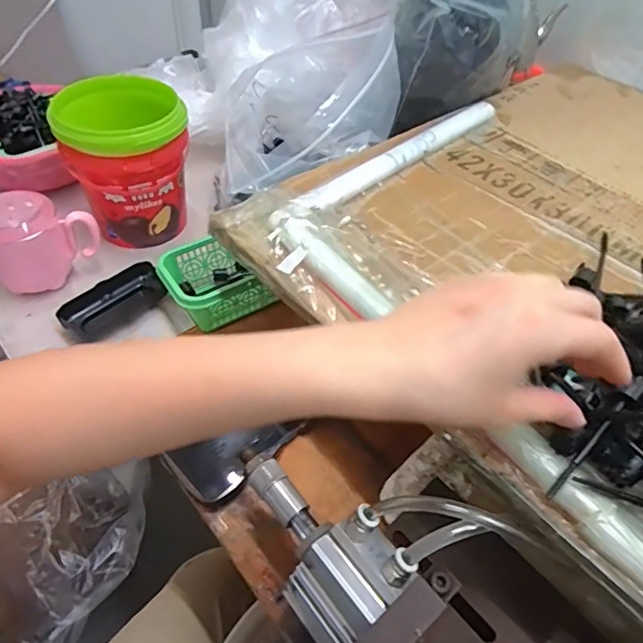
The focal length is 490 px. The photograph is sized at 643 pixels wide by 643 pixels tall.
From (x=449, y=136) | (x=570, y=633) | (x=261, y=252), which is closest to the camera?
(x=570, y=633)

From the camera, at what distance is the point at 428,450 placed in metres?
0.379

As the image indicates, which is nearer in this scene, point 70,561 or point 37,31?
point 70,561

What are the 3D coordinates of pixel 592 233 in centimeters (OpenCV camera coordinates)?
(23.5, -7.6, 43.1)

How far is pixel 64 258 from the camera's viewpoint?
0.521 m

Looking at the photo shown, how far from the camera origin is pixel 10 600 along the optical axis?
0.601 metres

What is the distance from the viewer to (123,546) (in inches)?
25.47

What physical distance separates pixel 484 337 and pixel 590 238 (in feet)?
0.912

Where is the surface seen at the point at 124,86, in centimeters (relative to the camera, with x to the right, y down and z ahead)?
(-21.9, -26.2, 53.9)

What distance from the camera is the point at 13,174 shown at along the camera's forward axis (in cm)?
59.4

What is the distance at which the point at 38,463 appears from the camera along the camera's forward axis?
9.07 inches

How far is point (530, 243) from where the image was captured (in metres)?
0.419

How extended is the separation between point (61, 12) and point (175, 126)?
990 mm

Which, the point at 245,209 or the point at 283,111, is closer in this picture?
the point at 245,209

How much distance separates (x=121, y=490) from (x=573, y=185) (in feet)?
2.311

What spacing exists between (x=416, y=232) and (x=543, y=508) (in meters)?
0.236

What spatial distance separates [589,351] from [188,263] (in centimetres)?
40.9

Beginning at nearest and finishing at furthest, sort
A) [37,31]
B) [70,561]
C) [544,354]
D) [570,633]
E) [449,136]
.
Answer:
[544,354]
[570,633]
[449,136]
[70,561]
[37,31]

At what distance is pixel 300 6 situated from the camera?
1.992ft

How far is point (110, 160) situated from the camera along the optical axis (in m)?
0.488

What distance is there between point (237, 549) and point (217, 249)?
0.999ft

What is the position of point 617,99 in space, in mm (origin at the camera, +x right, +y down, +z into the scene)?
(384, -289, 644)

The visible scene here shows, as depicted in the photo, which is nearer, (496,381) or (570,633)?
(496,381)
